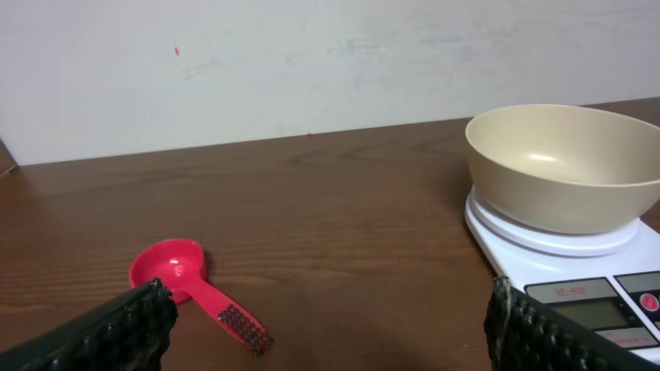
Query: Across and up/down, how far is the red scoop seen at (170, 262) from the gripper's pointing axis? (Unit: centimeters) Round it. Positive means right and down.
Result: -16, 14
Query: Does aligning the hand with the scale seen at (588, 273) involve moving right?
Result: yes
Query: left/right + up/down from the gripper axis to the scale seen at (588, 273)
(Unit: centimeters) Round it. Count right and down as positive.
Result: 21, 11
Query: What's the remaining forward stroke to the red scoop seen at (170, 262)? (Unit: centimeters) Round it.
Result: 20
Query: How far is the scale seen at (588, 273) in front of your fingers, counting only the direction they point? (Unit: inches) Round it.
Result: 5
